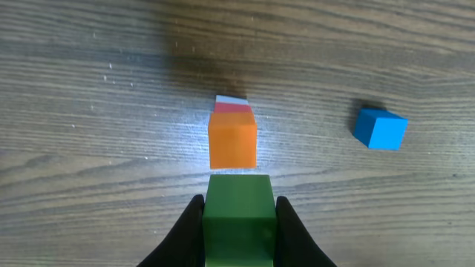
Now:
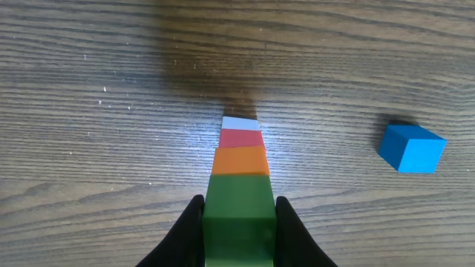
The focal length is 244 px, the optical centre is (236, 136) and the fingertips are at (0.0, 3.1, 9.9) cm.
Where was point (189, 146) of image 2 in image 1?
[185, 122]
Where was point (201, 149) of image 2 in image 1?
[195, 126]
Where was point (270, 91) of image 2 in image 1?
[259, 74]
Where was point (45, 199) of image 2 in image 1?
[44, 171]
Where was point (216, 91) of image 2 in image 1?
[211, 72]
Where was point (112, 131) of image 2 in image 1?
[114, 106]
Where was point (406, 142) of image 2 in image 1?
[375, 121]
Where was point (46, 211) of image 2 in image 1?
[44, 183]
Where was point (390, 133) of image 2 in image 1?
[363, 116]
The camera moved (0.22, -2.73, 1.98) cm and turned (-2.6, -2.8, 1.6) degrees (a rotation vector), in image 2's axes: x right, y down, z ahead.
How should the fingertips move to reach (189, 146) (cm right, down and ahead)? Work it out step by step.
In image 1: (185, 122)
Lens distortion: small
Without the rotation = (185, 122) rotated by (2.6, 2.8, -1.6) degrees = (197, 112)
Shift in y = 112 − 146 = -34 px
Pixels from centre = 112 − 136 = -24 px
Depth = (focal length × move down − pixels from centre × move ahead) ÷ shift = (244 × (-2.73) − (-24) × 1.98) ÷ (-34) = (-666.12 − (-47.52)) ÷ (-34) = -618.6 ÷ (-34) = 18.2 cm
Right of the camera = (x − centre x) × depth ÷ focal length = (189 − 236) × 18.2 ÷ 244 = -3.5 cm
Down from the camera = (y − centre y) × depth ÷ focal length = (146 − 136) × 18.2 ÷ 244 = 0.7 cm
From the fingertips = (right, down, depth) − fingertips = (-3.5, 0.7, 18.2) − (0.0, 3.1, 9.9) = (-3.5, -2.4, 8.3) cm
Between the fingers? no
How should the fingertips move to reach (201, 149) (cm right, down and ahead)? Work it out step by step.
In image 1: (195, 126)
Lens distortion: small
Without the rotation = (195, 126) rotated by (2.6, 2.8, -1.6) degrees = (207, 116)
Shift in y = 116 − 149 = -33 px
Pixels from centre = 116 − 136 = -20 px
Depth = (focal length × move down − pixels from centre × move ahead) ÷ shift = (244 × (-2.73) − (-20) × 1.98) ÷ (-33) = (-666.12 − (-39.6)) ÷ (-33) = -626.52 ÷ (-33) = 19.0 cm
Right of the camera = (x − centre x) × depth ÷ focal length = (201 − 236) × 19.0 ÷ 244 = -2.7 cm
Down from the camera = (y − centre y) × depth ÷ focal length = (149 − 136) × 19.0 ÷ 244 = 1.0 cm
From the fingertips = (right, down, depth) − fingertips = (-2.7, 1.0, 19.0) − (0.0, 3.1, 9.9) = (-2.7, -2.1, 9.1) cm
Between the fingers? no
